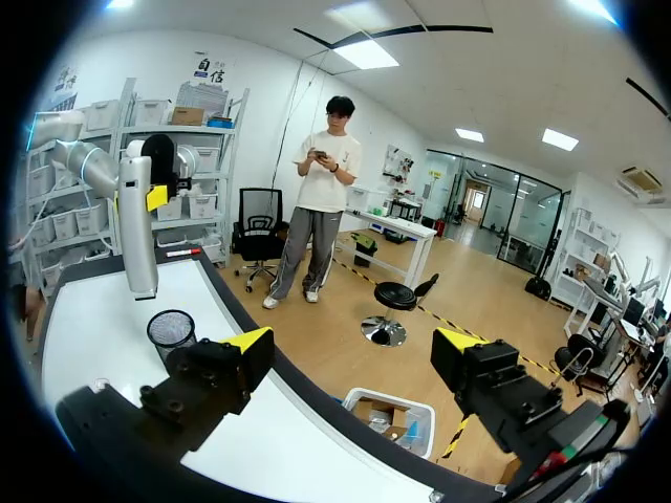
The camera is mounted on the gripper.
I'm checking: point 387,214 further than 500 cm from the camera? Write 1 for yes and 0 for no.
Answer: 0
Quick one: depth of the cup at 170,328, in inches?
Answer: 10.6 in
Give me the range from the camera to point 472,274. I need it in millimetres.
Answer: 3399 mm
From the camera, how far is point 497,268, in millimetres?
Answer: 3995 mm
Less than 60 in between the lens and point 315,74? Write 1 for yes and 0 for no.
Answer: 0
